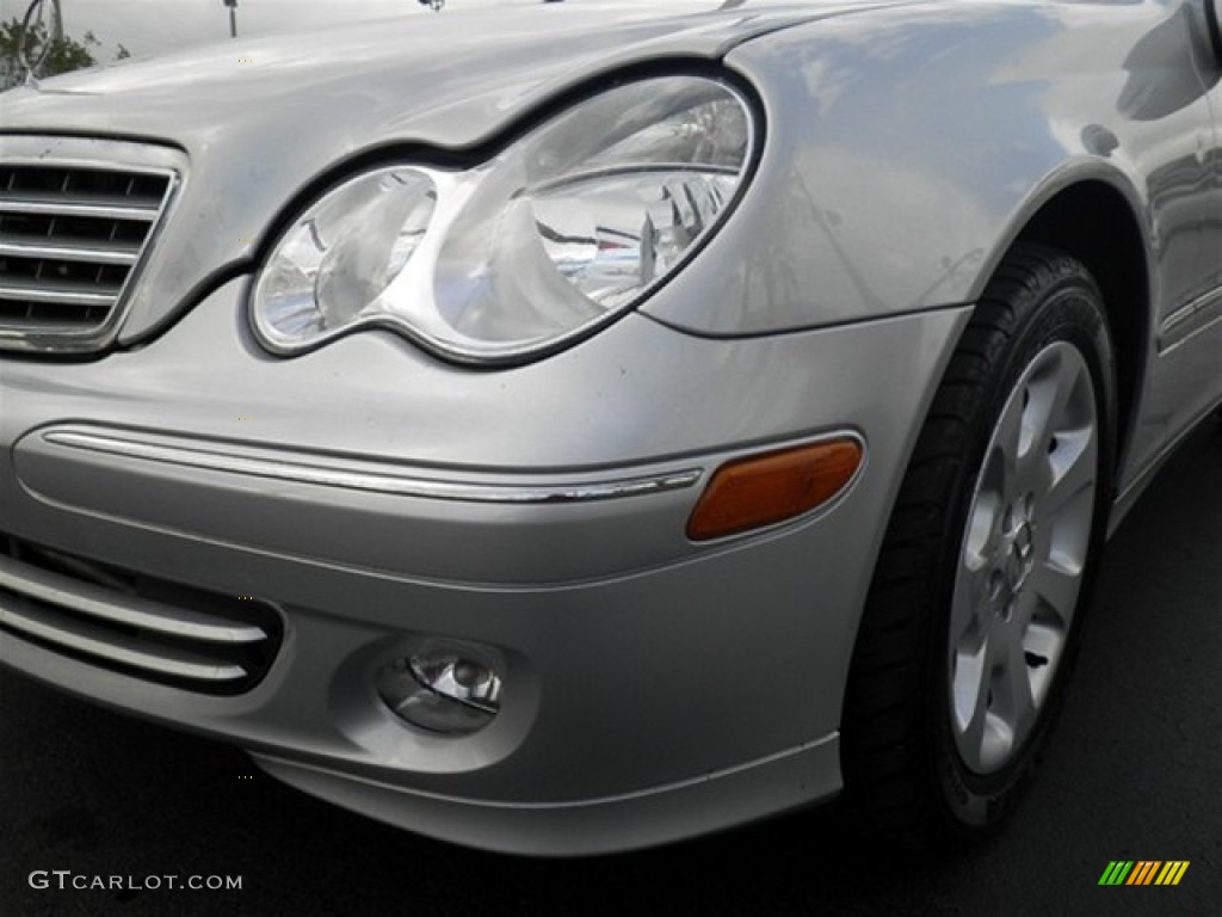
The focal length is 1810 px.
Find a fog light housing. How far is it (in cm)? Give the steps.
Location: (442, 691)
Edge pixels: (376, 682), (500, 700)
Span in the image = √((500 - 376)² + (700 - 682)²) = 125 px
Actual span ≈ 11.3 cm
Depth = focal length × actual span / span in the image = 1810 × 11.3 / 125 = 163.6 cm
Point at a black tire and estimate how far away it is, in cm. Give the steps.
Location: (983, 562)
Edge pixels: (911, 847), (1062, 254)
Span in the image = √((1062 - 911)² + (847 - 254)²) = 612 px
Actual span ≈ 61.8 cm
Depth = focal length × actual span / span in the image = 1810 × 61.8 / 612 = 182.8 cm
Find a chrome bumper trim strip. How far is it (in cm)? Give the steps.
Location: (374, 478)
Edge pixels: (42, 435), (692, 482)
Span in the image = √((692 - 42)² + (482 - 435)²) = 652 px
Actual span ≈ 54.7 cm
Depth = focal length × actual span / span in the image = 1810 × 54.7 / 652 = 151.9 cm
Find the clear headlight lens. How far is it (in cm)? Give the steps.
Location: (517, 231)
Edge pixels: (257, 321), (752, 149)
Span in the image = √((752 - 257)² + (321 - 149)²) = 524 px
Actual span ≈ 48.0 cm
Depth = focal length × actual span / span in the image = 1810 × 48.0 / 524 = 165.8 cm
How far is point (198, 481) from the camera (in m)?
1.567
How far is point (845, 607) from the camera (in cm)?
163.5
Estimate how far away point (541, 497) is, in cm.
148.4
